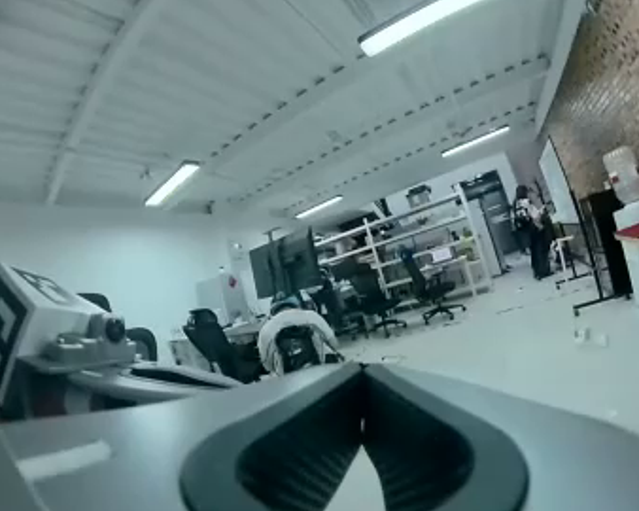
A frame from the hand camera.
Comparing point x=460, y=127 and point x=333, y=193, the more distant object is point x=333, y=193.
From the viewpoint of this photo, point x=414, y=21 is 1.42 meters away.
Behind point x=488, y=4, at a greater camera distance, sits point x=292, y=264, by 1.80 meters.
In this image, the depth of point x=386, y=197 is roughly 4.77 meters.
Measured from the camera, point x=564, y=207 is 2.30 meters away.
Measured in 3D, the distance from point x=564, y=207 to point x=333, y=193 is 3.72 meters.
